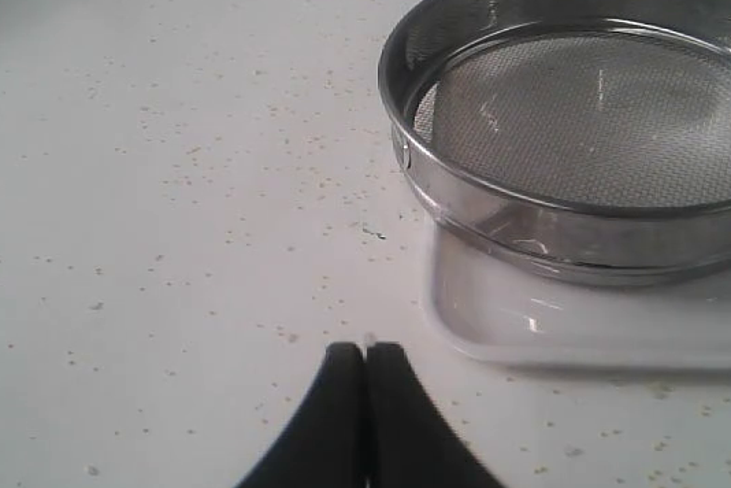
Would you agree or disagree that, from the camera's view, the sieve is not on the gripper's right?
Disagree

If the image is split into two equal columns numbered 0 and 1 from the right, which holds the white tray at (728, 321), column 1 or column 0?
Column 0

